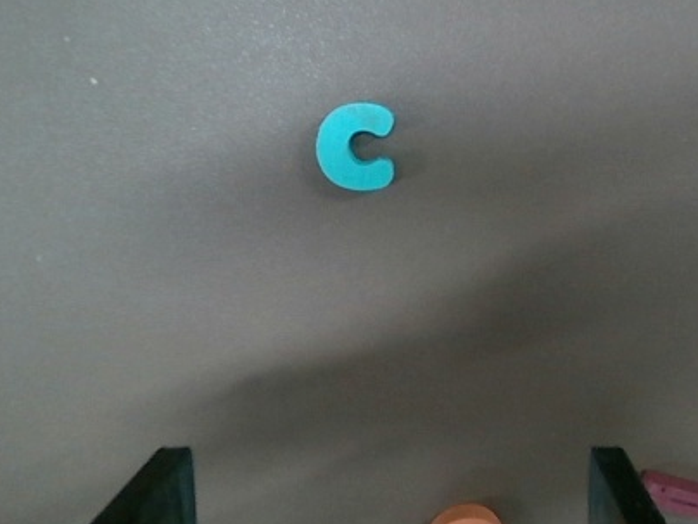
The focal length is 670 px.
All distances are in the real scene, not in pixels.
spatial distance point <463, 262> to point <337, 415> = 61 mm
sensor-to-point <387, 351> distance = 204 mm
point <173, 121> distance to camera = 192 mm
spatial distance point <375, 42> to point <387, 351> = 91 mm
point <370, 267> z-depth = 199 mm
